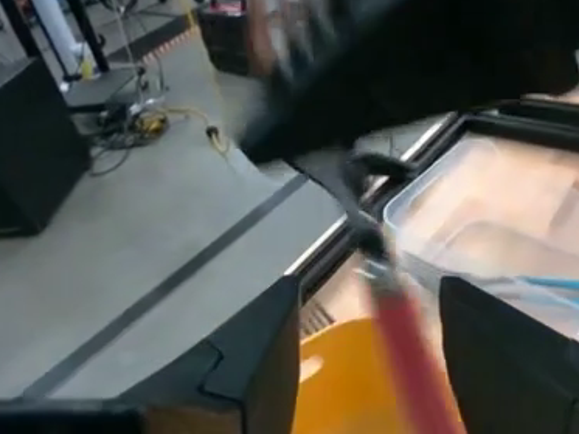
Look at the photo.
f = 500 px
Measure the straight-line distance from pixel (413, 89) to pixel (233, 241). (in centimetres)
179 cm
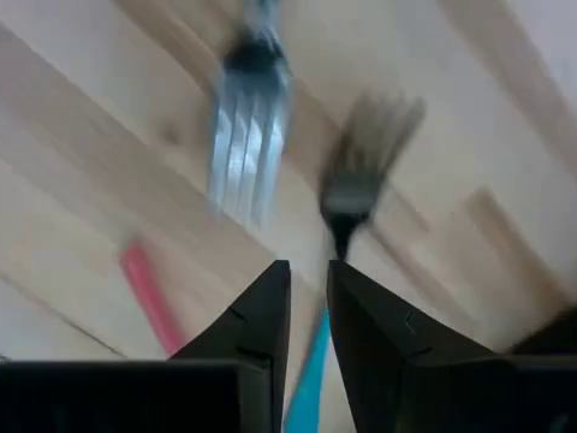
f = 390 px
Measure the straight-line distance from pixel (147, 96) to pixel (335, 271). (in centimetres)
10 cm
